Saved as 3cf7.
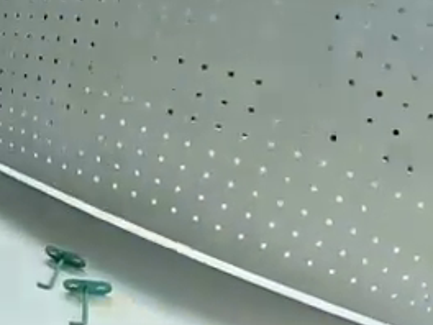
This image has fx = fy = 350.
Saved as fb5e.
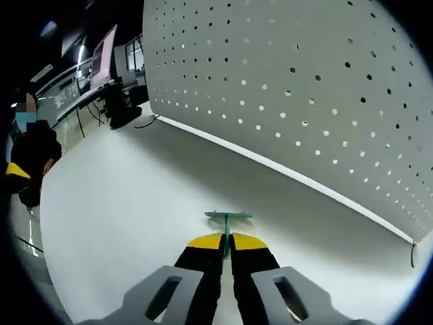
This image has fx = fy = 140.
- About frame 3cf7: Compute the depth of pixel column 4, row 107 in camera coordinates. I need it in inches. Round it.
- around 16 inches
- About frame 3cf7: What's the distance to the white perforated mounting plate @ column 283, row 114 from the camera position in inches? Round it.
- around 12 inches
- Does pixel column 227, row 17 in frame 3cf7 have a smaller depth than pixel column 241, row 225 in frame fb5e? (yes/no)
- no
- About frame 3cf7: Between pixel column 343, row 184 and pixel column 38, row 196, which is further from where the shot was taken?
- pixel column 38, row 196
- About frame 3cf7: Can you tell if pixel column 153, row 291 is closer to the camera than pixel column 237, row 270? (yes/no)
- yes
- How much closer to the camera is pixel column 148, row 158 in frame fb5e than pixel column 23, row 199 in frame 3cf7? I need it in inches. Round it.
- 8 inches
